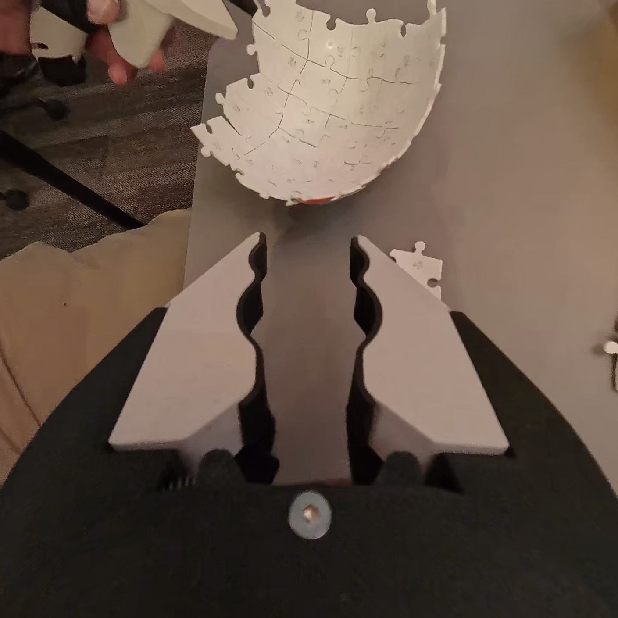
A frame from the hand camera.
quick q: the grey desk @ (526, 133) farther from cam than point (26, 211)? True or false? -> false
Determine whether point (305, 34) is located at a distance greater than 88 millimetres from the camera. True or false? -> true
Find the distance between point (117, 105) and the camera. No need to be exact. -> 1258 millimetres
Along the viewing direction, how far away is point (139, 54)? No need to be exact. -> 182 millimetres
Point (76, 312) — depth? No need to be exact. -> 293 millimetres
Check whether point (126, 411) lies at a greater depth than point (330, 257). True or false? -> false
